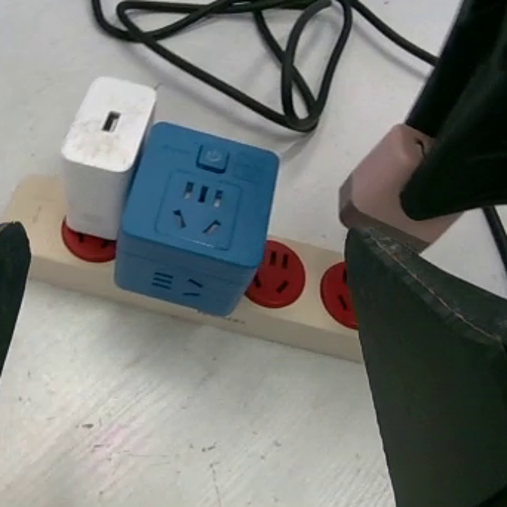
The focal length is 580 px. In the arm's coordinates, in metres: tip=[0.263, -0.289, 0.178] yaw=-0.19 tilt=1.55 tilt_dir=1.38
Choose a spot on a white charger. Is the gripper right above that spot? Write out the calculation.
White charger: at (113, 122)
Going straight down, the gripper lands at: (137, 415)
Offset right in the picture ≈ -0.026 m
Offset up in the picture ≈ 0.103 m
Picture right, in the arm's axes = (cos(yaw), sin(yaw)) = (cos(-0.19), sin(-0.19)) = (0.982, -0.189)
Picture up, in the arm's axes = (-sin(yaw), cos(yaw)) = (0.189, 0.982)
Move = offset right × picture right + offset up × picture up = -0.026 × (0.982, -0.189) + 0.103 × (0.189, 0.982) = (-0.006, 0.106) m
New position = tip + move = (0.263, -0.289) + (-0.006, 0.106) = (0.257, -0.183) m
Length of the move = √((-0.006)² + 0.106²) = 0.106 m
Lined up (within 0.02 m)? 0.106 ≥ 0.02, so no
